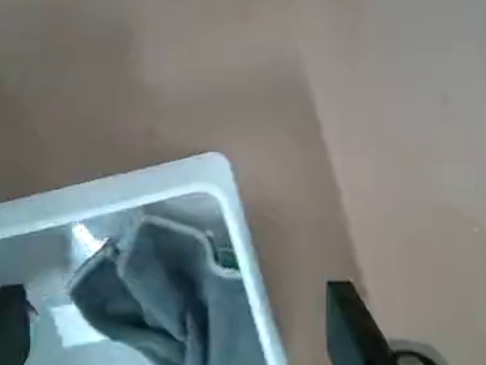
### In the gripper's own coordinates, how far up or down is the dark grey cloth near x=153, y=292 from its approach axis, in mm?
down: 95 millimeters

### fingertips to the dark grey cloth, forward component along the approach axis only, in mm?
185 millimeters

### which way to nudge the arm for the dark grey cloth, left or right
left

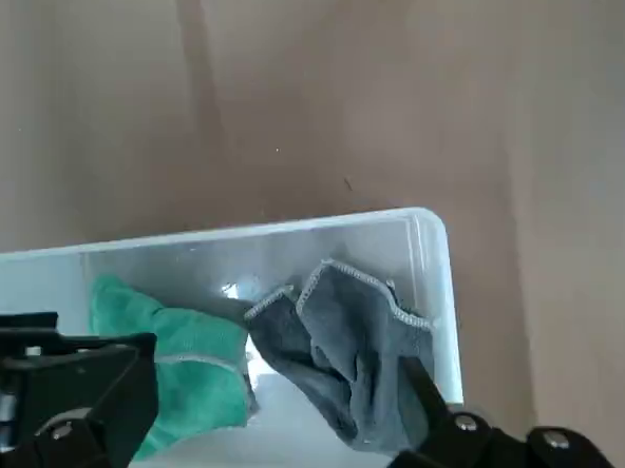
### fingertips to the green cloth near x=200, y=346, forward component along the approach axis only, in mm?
130 millimeters

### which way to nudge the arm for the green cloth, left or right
left

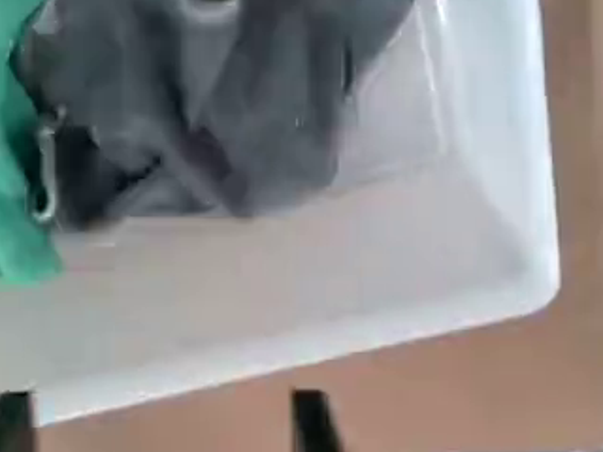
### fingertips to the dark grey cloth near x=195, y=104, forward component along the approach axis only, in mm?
159 millimeters

